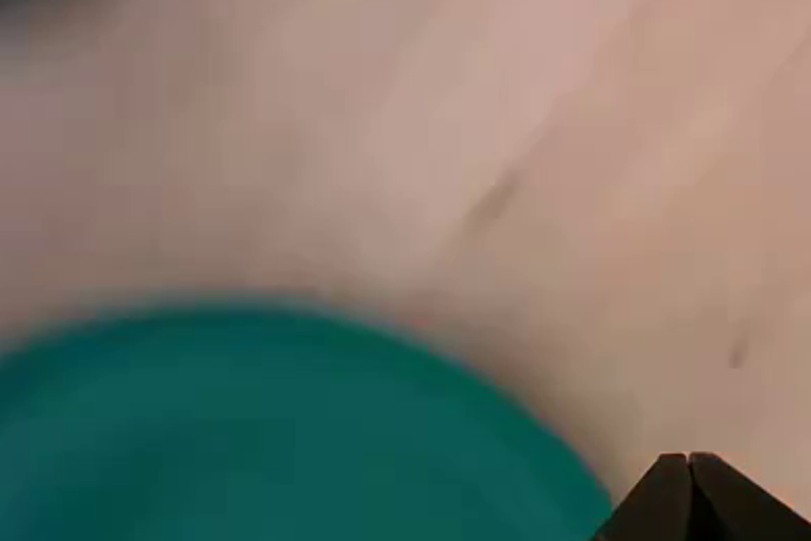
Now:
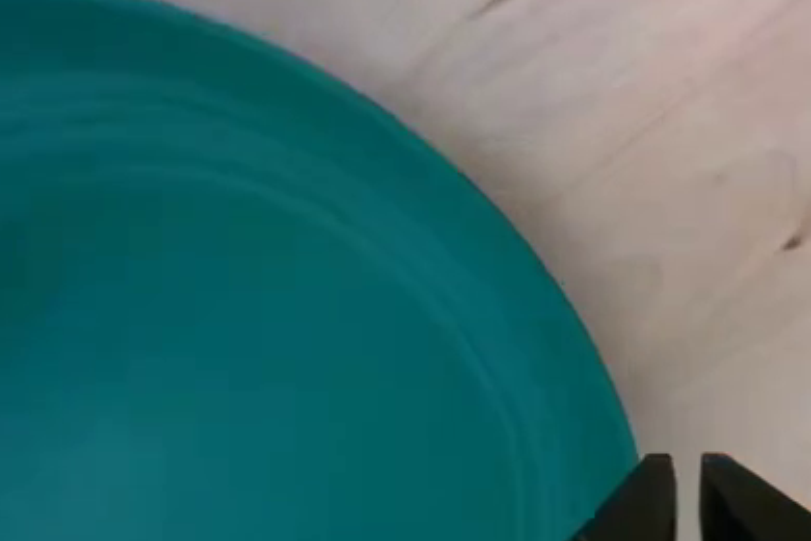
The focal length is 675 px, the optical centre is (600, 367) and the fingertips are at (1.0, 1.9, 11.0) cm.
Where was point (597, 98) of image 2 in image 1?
[565, 276]
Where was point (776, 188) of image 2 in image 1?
[714, 318]
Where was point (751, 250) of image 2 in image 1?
[705, 368]
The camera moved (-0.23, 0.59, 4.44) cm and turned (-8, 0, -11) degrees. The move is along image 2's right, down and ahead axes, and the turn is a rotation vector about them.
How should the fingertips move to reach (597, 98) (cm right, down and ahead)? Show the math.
Match in image 1: (565, 276)
Lens distortion: small
Corrected for the turn = (565, 276) rotated by (8, 0, 11) degrees = (592, 173)
Shift in y = 173 - 98 = 75 px
Pixels from centre = 173 - 367 = -194 px
Depth = (focal length * move down - pixels from centre * move ahead) / shift = (675 * 0.59 - (-194) * 4.44) / 75 = (398.25 - (-861.36)) / 75 = 1259.61 / 75 = 16.8 cm
Right of the camera = (x - centre x) * depth / focal length = (597 - 600) * 16.8 / 675 = -0.1 cm
Down from the camera = (y - centre y) * depth / focal length = (98 - 367) * 16.8 / 675 = -6.7 cm
Offset = (right, down, depth) - fingertips = (-0.1, -6.7, 16.8) - (1.0, 1.9, 11.0) = (-1.1, -8.6, 5.8) cm
Between the fingers? no
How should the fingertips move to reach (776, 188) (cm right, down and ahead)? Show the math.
Match in image 1: (714, 318)
Lens distortion: small
Corrected for the turn = (714, 318) rotated by (8, 0, 11) degrees = (733, 246)
Shift in y = 246 - 188 = 58 px
Pixels from centre = 246 - 367 = -121 px
Depth = (focal length * move down - pixels from centre * move ahead) / shift = (675 * 0.59 - (-121) * 4.44) / 58 = (398.25 - (-537.24)) / 58 = 935.49 / 58 = 16.1 cm
Right of the camera = (x - centre x) * depth / focal length = (776 - 600) * 16.1 / 675 = 4.2 cm
Down from the camera = (y - centre y) * depth / focal length = (188 - 367) * 16.1 / 675 = -4.3 cm
Offset = (right, down, depth) - fingertips = (4.2, -4.3, 16.1) - (1.0, 1.9, 11.0) = (3.2, -6.2, 5.1) cm
Between the fingers? no
